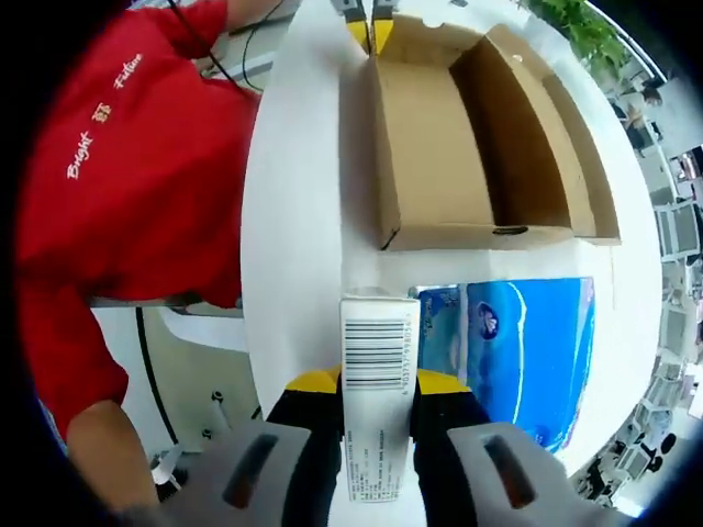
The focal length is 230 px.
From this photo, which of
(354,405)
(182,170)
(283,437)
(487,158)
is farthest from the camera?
(487,158)

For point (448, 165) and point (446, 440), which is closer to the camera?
point (446, 440)

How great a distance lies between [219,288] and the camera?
11.29 inches

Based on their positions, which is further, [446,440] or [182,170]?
[182,170]

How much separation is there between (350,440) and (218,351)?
1161 mm

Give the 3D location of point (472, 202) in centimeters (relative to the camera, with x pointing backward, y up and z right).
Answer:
(-22.5, 7.0, 11.1)

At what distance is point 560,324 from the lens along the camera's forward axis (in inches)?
3.74

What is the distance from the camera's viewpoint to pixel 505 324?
0.10 metres

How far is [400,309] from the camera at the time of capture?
0.264 ft

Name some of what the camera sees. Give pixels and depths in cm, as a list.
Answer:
- blue plastic soft pack [516, 340]: 9.5 cm
- small white barcoded carton [377, 357]: 7.9 cm

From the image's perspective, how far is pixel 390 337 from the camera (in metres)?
0.08

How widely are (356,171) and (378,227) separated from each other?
0.06m

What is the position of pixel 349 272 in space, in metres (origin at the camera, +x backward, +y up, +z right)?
(-0.212, -0.005, -0.018)

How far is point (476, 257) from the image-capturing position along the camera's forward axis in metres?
0.22

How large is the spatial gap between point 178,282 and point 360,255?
24.9 cm

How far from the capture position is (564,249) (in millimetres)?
240

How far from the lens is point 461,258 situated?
0.731 feet

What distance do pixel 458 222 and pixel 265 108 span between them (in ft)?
0.90
